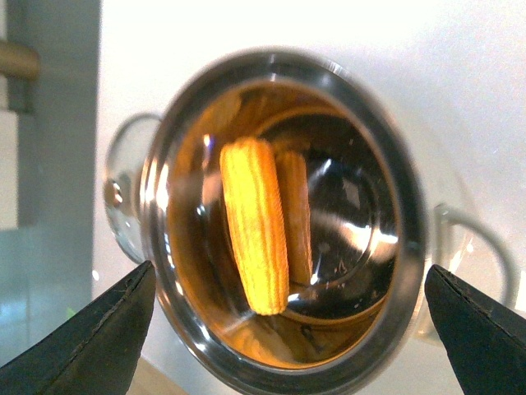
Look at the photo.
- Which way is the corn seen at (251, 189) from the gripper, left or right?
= left
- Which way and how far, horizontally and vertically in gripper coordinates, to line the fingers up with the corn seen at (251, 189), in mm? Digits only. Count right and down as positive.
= -17, 43
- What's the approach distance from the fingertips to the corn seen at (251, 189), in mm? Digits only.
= 137
